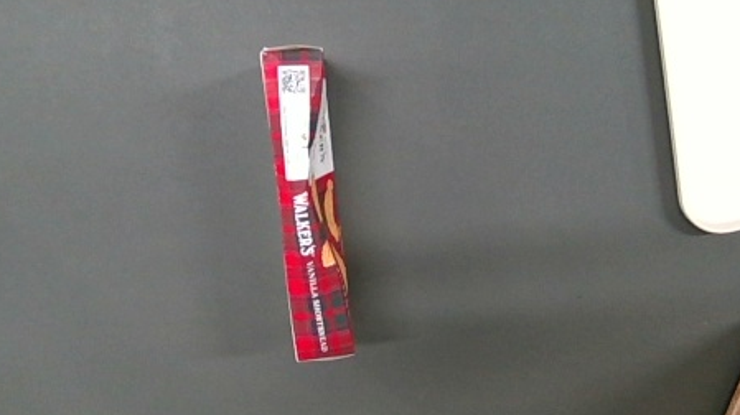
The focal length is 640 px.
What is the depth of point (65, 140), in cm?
52.0
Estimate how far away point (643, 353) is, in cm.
54.7
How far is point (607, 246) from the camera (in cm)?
52.9
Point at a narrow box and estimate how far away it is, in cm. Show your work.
Position in the image: (312, 224)
Edges: (291, 47), (325, 359)
Span in pixels = √((325 − 291)² + (359 − 47)²) = 314 px
Physical span ≈ 21.7 cm
Distance = focal length × physical span / span in pixels = 640 × 21.7 / 314 = 44.2 cm
